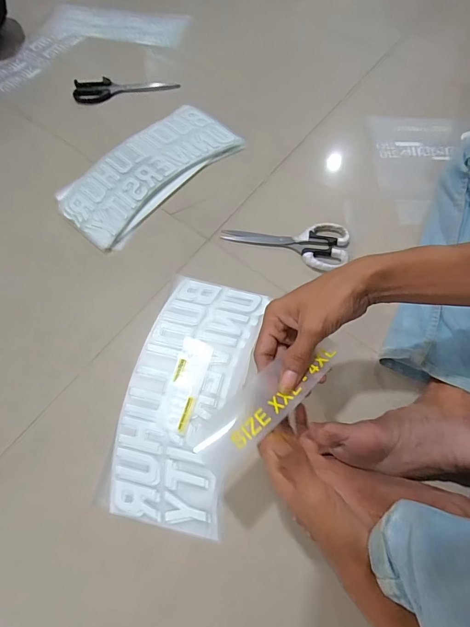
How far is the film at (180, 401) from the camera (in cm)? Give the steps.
Edge pixels: (210, 283), (157, 526)
Physical size across the line of sight ≈ 32.8 cm
Apparent size = √((210 - 157)² + (526 - 283)²) = 249 px
Focal length ≈ 360 px
Distance from the camera = focal length × physical size / apparent size = 360 × 32.8 / 249 = 47.4 cm
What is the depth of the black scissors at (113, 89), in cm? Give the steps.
Edge pixels: (72, 94), (180, 84)
Physical size across the line of sight ≈ 20.8 cm
Apparent size = √((180 - 72)² + (94 - 84)²) = 108 px
Distance from the camera = focal length × physical size / apparent size = 360 × 20.8 / 108 = 69.3 cm
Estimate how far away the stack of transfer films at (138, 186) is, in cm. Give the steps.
Edge pixels: (79, 231), (216, 119)
Physical size across the line of sight ≈ 30.0 cm
Apparent size = √((216 - 79)² + (231 - 119)²) = 177 px
Distance from the camera = focal length × physical size / apparent size = 360 × 30.0 / 177 = 61.0 cm
